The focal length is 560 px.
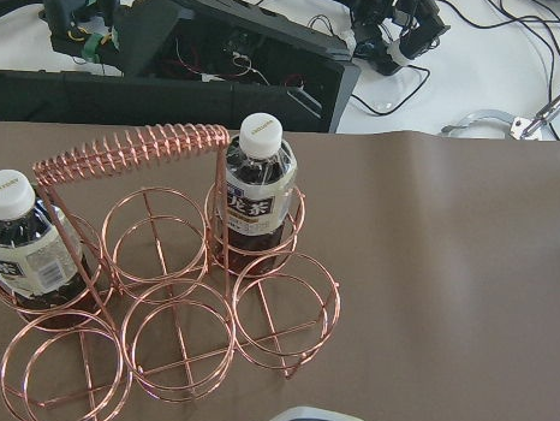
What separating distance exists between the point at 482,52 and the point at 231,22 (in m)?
0.474

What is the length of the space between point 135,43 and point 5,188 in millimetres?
320

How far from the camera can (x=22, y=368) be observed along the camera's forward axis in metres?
0.521

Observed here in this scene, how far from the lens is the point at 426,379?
0.555 meters

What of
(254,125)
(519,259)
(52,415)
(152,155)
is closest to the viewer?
(152,155)

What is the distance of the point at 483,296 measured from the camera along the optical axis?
23.53 inches

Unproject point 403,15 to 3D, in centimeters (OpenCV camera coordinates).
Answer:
(17.8, -28.3, 80.1)

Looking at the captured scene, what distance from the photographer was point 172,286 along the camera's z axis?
22.46 inches

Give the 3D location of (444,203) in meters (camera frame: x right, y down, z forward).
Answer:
(0.188, -0.008, 0.642)

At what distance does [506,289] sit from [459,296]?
0.178 feet

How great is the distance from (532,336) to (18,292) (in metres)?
0.492

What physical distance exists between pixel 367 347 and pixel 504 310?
0.155m

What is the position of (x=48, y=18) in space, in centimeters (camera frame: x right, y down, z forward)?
(-30.4, -25.2, 72.6)

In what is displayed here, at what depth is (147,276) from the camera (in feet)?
1.878

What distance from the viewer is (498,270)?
61.3 centimetres

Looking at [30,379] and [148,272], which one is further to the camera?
[148,272]

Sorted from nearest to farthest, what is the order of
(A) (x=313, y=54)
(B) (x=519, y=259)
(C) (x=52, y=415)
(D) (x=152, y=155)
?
(D) (x=152, y=155)
(C) (x=52, y=415)
(B) (x=519, y=259)
(A) (x=313, y=54)

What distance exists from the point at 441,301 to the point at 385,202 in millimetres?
124

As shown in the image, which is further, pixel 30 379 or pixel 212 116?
pixel 212 116

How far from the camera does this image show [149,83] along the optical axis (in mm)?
613

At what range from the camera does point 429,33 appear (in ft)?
2.549

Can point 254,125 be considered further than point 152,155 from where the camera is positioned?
Yes

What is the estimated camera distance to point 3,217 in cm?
37.0
